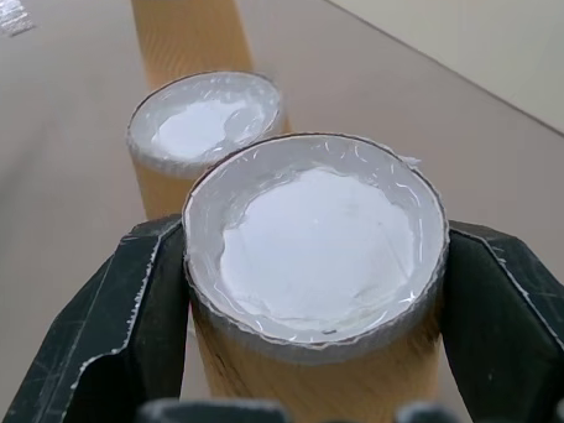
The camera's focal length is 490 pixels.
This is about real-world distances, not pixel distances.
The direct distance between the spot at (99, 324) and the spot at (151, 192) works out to 10.3 centimeters.
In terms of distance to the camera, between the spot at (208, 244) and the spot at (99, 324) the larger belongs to the spot at (208, 244).
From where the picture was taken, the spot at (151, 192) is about 16.2 centimeters away.
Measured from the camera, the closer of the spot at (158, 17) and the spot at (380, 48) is the spot at (158, 17).
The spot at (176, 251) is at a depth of 8.8 centimeters.
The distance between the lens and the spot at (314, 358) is 7.7 centimeters.
